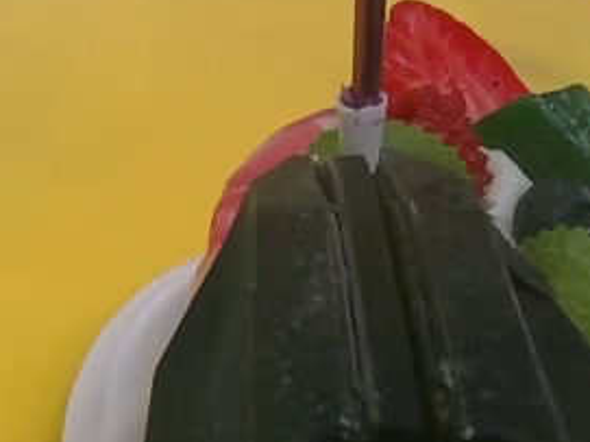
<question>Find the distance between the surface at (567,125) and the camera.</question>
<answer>131mm</answer>
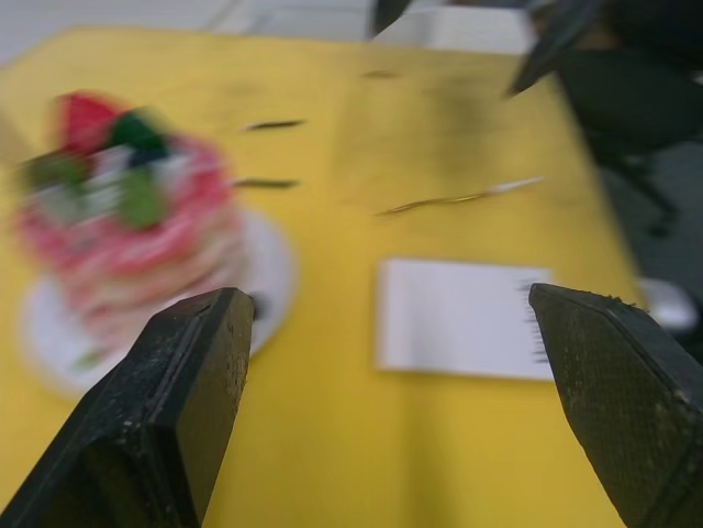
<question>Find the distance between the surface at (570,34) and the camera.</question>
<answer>182mm</answer>
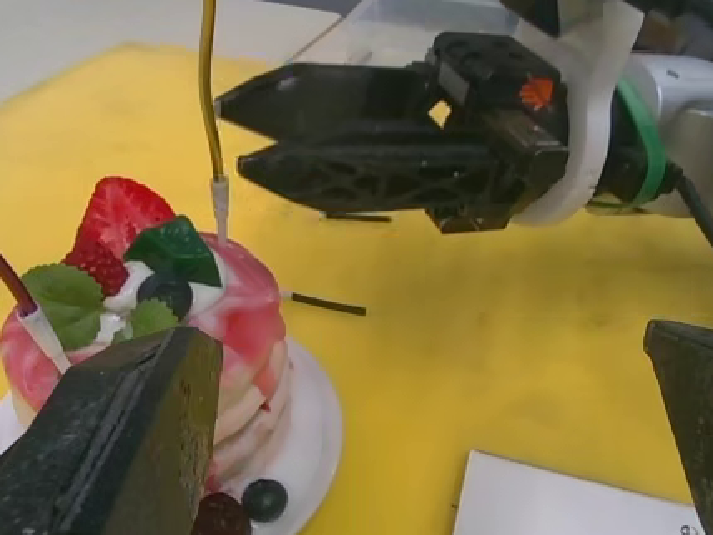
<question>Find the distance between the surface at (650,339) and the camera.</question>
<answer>98mm</answer>
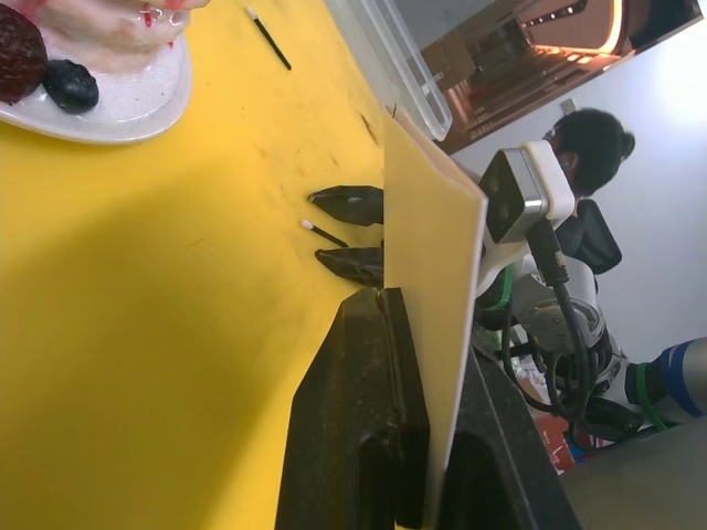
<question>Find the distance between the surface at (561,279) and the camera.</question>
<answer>217mm</answer>
